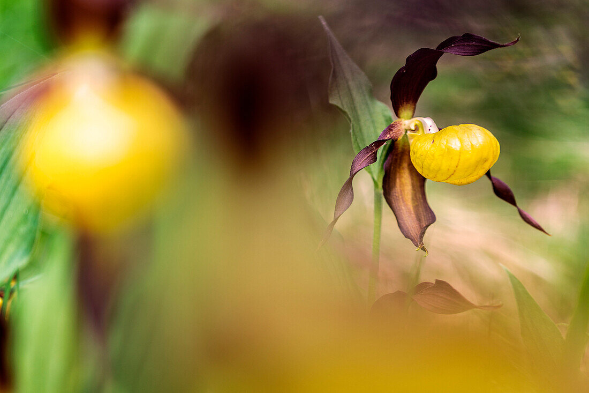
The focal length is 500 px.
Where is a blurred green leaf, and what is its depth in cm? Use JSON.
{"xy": [356, 99], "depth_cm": 20.1}
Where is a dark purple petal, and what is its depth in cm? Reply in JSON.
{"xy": [428, 71], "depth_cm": 19.3}
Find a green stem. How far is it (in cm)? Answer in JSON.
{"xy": [375, 245], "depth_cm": 20.2}
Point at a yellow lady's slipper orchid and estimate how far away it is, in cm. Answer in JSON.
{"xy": [424, 145], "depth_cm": 18.4}
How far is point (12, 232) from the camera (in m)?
0.17
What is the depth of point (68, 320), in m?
0.19
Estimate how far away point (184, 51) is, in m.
0.19
